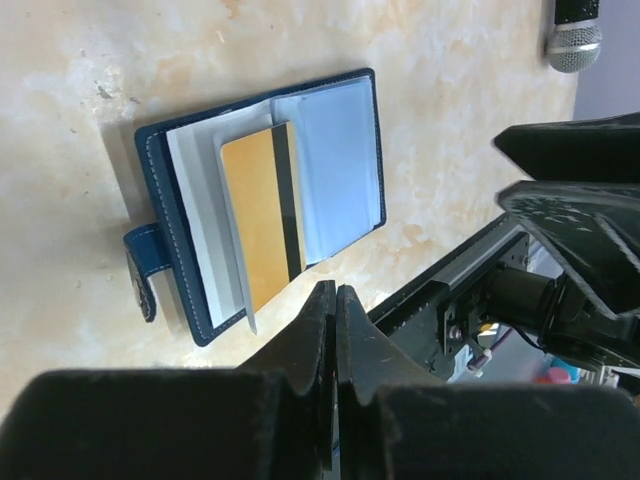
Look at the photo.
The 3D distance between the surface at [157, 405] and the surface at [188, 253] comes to 16 cm.
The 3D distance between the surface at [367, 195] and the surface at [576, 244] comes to 13 cm.
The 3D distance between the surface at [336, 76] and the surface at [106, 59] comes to 12 cm.
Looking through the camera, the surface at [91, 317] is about 18 cm away.
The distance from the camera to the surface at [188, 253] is 19 cm.
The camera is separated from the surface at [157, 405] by 3 cm.
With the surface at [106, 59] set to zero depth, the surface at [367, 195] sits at 11 cm.
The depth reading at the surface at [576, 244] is 18 cm.
